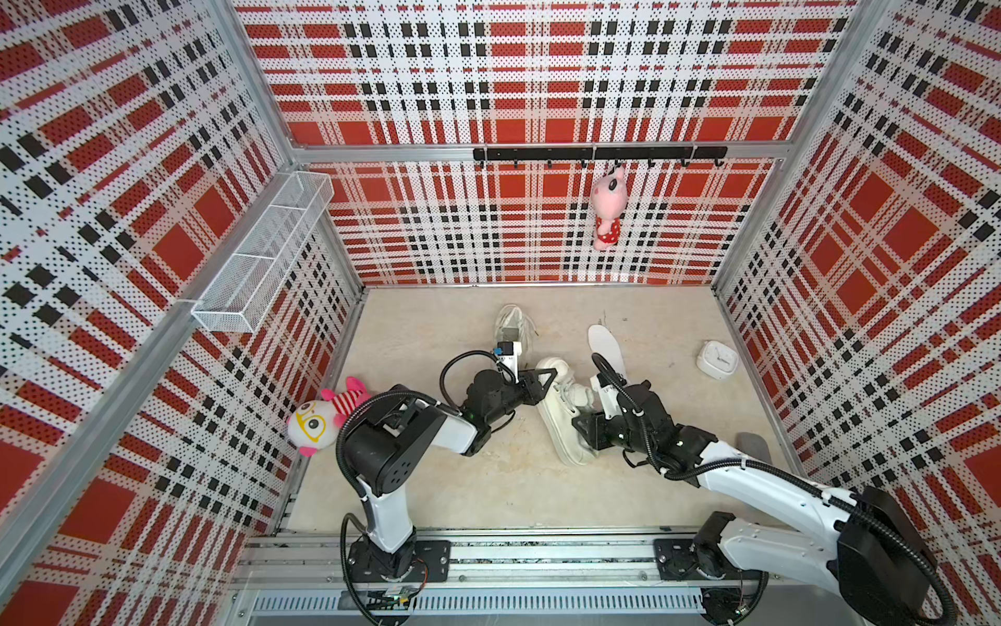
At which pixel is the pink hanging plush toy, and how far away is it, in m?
(608, 195), 0.914 m
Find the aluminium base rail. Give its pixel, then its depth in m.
(489, 581), 0.741 m
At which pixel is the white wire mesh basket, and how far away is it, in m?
(237, 297), 0.699 m
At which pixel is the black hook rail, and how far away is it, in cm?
(581, 153), 90.2 cm
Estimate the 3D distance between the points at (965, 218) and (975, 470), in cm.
37.8
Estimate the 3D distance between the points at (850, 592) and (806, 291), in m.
0.669
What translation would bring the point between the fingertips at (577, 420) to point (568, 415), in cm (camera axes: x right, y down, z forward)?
-1.9, -0.8, 1.5
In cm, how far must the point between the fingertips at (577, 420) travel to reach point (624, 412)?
19.7
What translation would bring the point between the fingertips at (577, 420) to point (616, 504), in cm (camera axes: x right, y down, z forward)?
8.3, 18.1, 0.0
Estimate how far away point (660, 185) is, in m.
1.010
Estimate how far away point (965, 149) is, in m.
0.575
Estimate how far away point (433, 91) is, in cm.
82.4
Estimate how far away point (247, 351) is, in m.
0.787
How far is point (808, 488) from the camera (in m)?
0.476
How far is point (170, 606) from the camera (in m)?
0.612
